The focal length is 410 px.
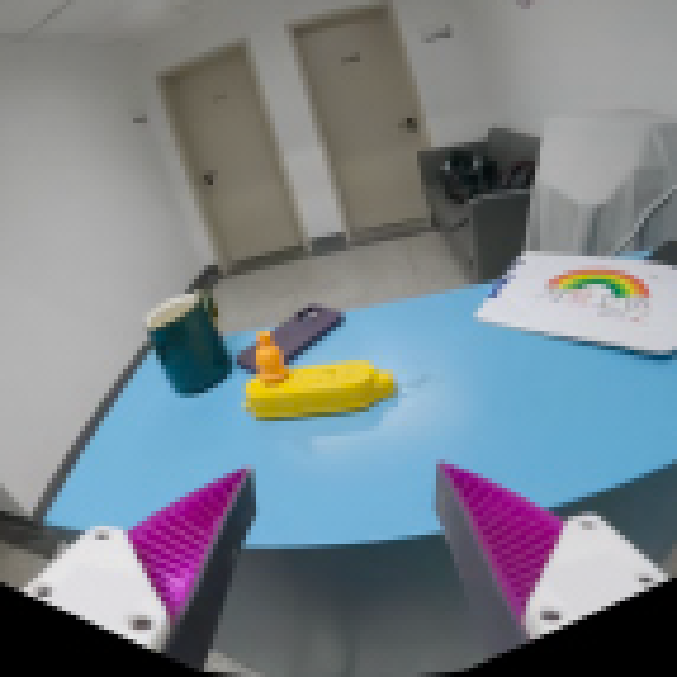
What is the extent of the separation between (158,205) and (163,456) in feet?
10.926

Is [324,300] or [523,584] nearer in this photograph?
[523,584]

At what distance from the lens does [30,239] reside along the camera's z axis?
1.763 metres

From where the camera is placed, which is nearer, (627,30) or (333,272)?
(627,30)

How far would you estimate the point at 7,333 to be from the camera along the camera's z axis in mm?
1556

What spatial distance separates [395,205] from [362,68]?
4.270ft

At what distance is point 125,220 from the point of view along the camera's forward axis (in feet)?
8.955

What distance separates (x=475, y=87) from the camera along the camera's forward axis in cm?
296.1

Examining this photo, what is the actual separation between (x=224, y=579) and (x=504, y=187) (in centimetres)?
242.2

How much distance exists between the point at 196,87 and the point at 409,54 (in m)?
1.931

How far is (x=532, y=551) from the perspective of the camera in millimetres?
89

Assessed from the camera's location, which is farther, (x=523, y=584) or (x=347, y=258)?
(x=347, y=258)

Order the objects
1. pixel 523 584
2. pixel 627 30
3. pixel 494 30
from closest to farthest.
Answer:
pixel 523 584
pixel 627 30
pixel 494 30

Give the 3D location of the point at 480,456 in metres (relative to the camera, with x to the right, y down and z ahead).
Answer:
(0.128, 0.108, 0.350)

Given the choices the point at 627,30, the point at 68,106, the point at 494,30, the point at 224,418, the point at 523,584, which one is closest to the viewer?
the point at 523,584

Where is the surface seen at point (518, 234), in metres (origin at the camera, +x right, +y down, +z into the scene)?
(0.821, -0.462, 1.718)

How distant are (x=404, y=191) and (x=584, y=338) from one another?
3427 millimetres

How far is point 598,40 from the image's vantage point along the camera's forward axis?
1198mm

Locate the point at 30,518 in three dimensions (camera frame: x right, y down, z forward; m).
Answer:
(-1.495, 0.920, 1.441)

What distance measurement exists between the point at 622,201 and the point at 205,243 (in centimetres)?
369.6

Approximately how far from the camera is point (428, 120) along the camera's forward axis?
3150 mm

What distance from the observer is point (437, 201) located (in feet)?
9.078

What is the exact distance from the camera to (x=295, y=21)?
8.931ft
